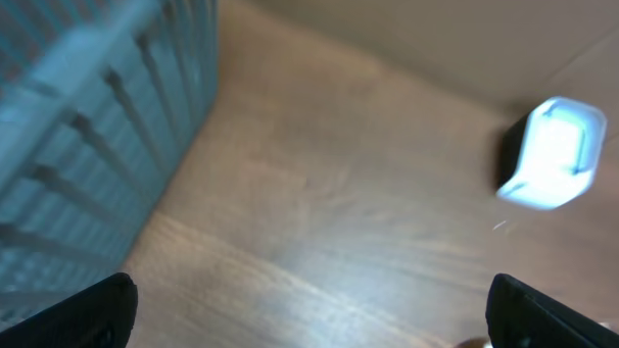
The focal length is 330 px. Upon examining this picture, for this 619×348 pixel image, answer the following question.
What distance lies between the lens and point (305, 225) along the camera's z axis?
1.402ft

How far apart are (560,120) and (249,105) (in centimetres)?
42.4

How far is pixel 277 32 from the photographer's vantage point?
1.782 feet

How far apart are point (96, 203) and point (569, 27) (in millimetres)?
555

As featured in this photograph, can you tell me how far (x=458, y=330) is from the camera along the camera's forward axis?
1.318ft

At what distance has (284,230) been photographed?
421 mm

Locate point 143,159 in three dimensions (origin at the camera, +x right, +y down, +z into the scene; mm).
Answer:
(-156, -13, 310)

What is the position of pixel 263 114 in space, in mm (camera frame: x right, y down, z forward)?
(-67, -85, 481)

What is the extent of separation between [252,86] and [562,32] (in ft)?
1.365

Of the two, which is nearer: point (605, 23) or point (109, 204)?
point (109, 204)

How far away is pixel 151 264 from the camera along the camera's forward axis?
0.385m

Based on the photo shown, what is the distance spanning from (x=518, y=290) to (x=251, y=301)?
13.74 inches

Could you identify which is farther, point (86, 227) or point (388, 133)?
point (388, 133)

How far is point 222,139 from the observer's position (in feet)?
1.502

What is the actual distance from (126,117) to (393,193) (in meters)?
0.339

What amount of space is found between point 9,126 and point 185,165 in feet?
0.899

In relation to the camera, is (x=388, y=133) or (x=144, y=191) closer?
(x=144, y=191)

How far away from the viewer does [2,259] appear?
7.44 inches

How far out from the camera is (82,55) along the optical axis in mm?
182

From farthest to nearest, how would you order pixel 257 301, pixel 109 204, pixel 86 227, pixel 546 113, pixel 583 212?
pixel 583 212 → pixel 546 113 → pixel 257 301 → pixel 109 204 → pixel 86 227

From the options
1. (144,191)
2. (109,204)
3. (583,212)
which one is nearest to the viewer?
(109,204)

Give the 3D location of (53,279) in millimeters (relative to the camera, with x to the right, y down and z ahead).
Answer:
(-194, 80, 247)

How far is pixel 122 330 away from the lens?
0.283 feet
